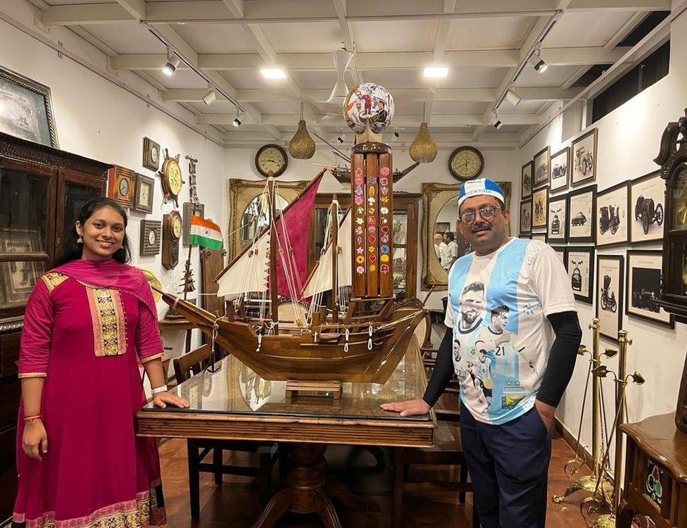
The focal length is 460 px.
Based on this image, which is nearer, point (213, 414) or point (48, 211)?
point (213, 414)

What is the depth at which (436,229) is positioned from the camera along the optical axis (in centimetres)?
530

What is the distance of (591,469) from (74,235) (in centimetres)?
327

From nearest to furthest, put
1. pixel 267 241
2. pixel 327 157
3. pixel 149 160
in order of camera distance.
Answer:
pixel 267 241 → pixel 149 160 → pixel 327 157

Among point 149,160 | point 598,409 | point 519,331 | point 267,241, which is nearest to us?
point 519,331

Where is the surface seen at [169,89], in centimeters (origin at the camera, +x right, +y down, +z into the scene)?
(-151, -152, 401)

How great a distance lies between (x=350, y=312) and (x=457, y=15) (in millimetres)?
1695

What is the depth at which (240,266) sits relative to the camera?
2.33m

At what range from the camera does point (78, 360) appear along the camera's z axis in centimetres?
154

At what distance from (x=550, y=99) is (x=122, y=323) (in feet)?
11.5

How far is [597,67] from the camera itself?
11.1ft

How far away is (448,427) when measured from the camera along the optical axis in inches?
97.0

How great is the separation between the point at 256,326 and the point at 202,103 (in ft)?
11.1

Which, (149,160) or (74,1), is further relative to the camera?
(149,160)

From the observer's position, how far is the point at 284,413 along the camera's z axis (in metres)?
1.53

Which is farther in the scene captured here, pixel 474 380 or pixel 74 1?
pixel 74 1

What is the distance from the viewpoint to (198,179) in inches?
191

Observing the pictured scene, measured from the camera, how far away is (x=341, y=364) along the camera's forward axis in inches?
66.9

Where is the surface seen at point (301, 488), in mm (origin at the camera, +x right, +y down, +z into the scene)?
(-194, 1040, 2131)

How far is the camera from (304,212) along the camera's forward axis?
7.14 ft

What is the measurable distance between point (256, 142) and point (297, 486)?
4.28 m

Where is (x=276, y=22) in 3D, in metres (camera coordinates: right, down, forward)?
(-0.36, -1.30, 2.48)

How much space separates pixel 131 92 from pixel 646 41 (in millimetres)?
3464
